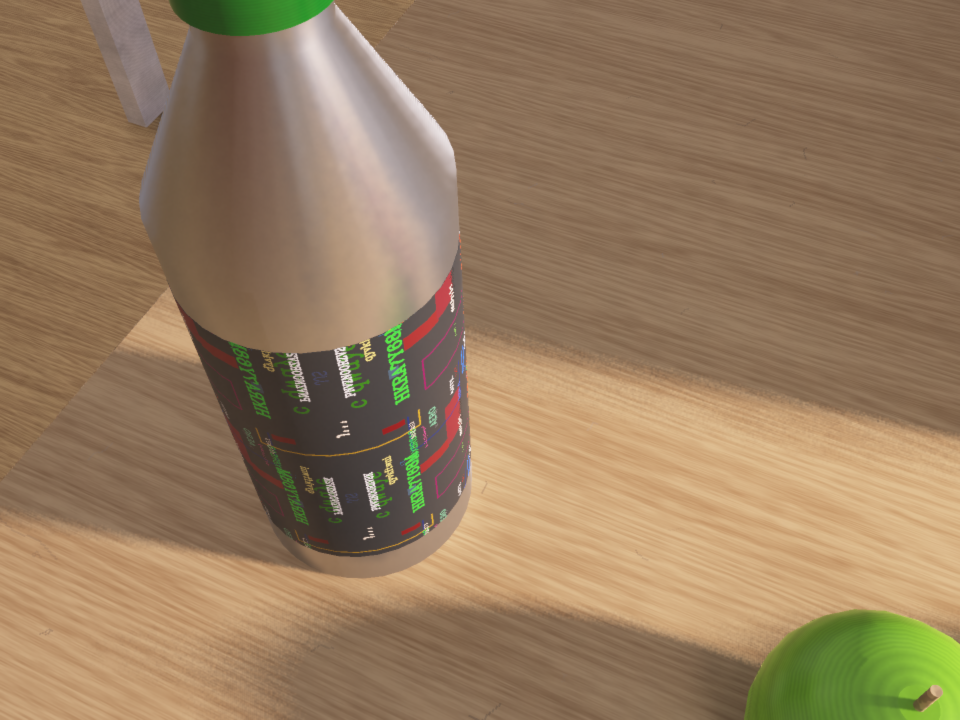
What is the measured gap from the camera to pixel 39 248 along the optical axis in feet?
4.405

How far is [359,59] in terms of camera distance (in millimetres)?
173

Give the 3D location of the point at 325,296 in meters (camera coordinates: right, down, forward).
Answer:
(-0.030, -0.012, 0.181)

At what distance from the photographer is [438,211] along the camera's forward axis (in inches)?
7.48

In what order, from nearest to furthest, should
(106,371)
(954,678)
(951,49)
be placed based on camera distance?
1. (954,678)
2. (106,371)
3. (951,49)

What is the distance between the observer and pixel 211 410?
32.1 cm

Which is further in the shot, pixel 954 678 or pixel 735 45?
pixel 735 45

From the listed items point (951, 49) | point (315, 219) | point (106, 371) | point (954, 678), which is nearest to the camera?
point (315, 219)

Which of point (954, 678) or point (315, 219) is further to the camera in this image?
point (954, 678)

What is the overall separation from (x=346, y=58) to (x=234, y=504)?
0.563 ft

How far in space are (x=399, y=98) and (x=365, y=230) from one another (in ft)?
0.091

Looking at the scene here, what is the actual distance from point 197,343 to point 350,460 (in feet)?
0.151

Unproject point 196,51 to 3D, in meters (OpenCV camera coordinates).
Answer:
(-0.050, -0.054, 0.166)

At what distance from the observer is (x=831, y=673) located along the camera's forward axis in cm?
21.1

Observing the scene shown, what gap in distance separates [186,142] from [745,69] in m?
0.322

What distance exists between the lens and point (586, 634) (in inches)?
10.68

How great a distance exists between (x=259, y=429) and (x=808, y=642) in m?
0.139

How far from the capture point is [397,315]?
0.642ft

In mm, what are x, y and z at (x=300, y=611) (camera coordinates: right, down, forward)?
(-53, 74, 277)

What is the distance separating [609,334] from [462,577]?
0.106 m

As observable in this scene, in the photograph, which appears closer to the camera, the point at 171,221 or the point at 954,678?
the point at 171,221

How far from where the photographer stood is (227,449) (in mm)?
311

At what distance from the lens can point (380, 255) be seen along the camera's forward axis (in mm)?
182
